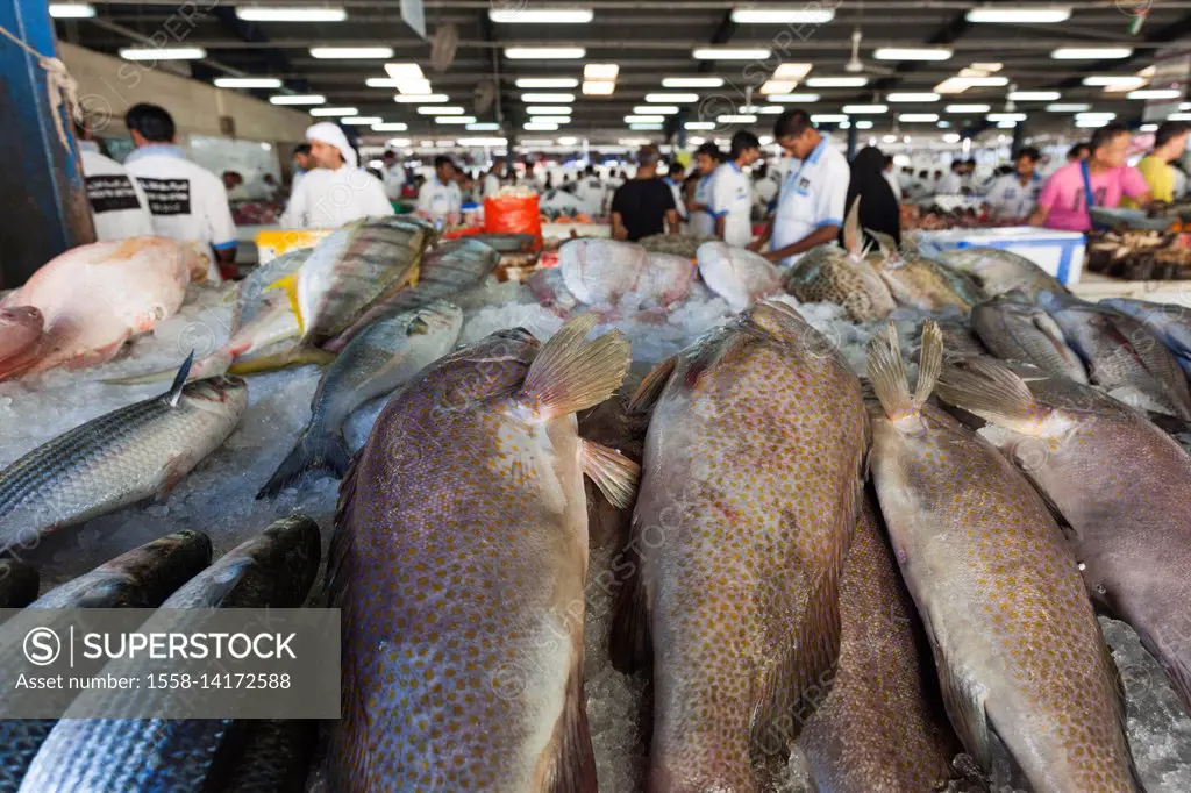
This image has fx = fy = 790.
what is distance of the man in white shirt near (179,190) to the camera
3.10 m
